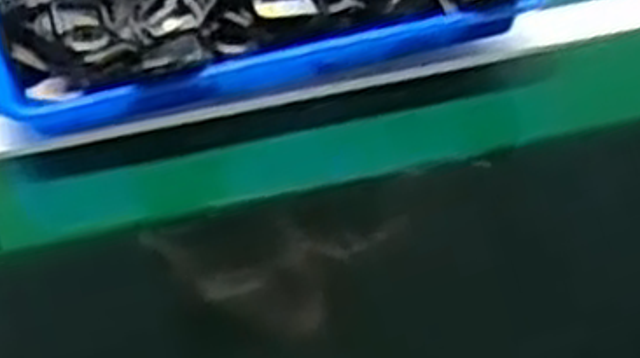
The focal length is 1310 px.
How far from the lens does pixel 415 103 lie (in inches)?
31.33

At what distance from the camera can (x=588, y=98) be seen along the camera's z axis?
815 mm

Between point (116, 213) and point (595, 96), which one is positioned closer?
point (116, 213)

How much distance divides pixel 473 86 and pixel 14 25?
0.278 m

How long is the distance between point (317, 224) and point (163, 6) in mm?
278

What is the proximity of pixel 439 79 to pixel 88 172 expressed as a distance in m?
0.218

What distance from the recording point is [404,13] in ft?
2.483

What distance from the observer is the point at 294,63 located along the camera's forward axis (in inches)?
29.16

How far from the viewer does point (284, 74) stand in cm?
73.9

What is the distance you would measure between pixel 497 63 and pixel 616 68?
0.079 m

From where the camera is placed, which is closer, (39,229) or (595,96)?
(39,229)

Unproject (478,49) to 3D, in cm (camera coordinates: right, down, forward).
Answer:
(9.4, -7.7, 78.4)

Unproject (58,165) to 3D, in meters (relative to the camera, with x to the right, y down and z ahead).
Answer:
(-0.146, -0.008, 0.725)

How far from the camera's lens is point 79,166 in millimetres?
729

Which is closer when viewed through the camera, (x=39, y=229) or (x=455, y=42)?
(x=39, y=229)

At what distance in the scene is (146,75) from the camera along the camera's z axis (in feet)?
2.327

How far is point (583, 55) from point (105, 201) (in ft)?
1.010

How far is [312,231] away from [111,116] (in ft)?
0.993

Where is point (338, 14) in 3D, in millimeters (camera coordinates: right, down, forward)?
(11, -94, 752)

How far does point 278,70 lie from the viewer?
2.413 feet

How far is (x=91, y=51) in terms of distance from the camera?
0.721 metres
